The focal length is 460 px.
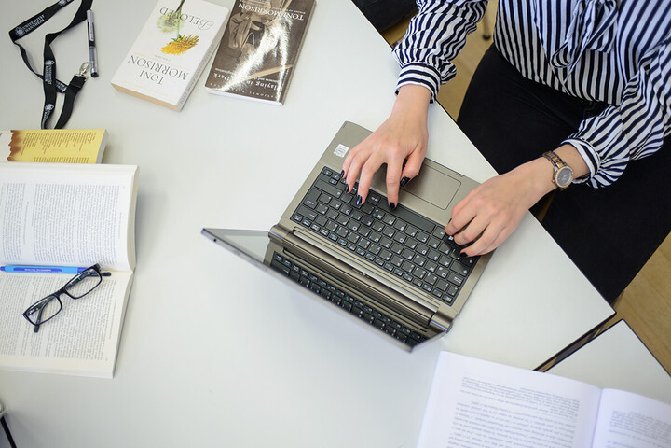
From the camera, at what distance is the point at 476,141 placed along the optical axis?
3.49 feet

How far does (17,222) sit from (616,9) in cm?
105

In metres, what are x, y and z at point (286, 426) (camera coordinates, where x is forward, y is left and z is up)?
(0.69, 0.07, -0.30)

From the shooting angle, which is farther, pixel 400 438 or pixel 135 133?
pixel 135 133

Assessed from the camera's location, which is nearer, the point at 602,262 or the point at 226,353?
the point at 226,353

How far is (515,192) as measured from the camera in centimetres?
75

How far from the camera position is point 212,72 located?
0.91 metres

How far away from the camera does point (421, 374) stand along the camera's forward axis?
2.28 feet

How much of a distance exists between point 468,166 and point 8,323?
82 centimetres

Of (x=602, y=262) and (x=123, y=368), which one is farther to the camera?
(x=602, y=262)

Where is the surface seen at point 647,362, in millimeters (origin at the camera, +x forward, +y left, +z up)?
(679, -462, -205)

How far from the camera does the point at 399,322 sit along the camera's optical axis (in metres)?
0.71

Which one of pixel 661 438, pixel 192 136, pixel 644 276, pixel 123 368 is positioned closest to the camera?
pixel 661 438

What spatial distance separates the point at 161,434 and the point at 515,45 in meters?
0.97

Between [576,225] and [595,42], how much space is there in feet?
1.27

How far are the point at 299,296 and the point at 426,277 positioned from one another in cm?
21

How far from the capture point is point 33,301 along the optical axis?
77 cm

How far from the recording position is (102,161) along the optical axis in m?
0.88

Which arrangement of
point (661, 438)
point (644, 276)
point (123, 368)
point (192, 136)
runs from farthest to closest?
point (644, 276), point (192, 136), point (123, 368), point (661, 438)

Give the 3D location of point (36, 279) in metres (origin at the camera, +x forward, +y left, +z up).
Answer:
(0.79, 0.52, -0.10)

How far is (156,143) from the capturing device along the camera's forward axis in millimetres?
883

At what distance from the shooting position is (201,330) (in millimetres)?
745

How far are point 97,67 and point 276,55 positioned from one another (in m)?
0.38
